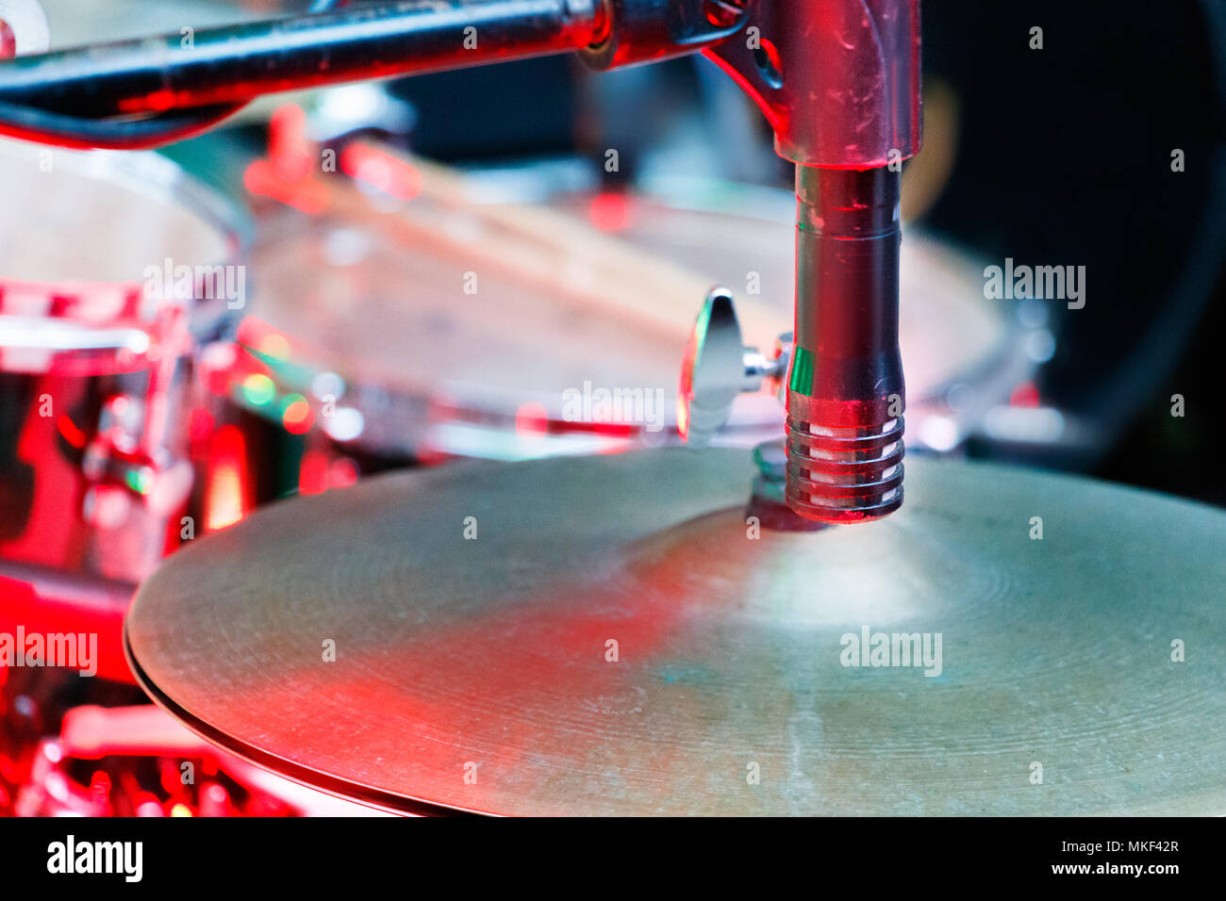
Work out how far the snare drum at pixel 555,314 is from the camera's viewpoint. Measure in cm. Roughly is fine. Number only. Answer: 109
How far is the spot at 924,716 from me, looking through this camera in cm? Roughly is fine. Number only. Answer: 64
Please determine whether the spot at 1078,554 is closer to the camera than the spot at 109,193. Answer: Yes
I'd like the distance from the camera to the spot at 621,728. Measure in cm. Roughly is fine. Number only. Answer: 64
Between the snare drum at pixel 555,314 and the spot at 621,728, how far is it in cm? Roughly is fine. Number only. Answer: 47
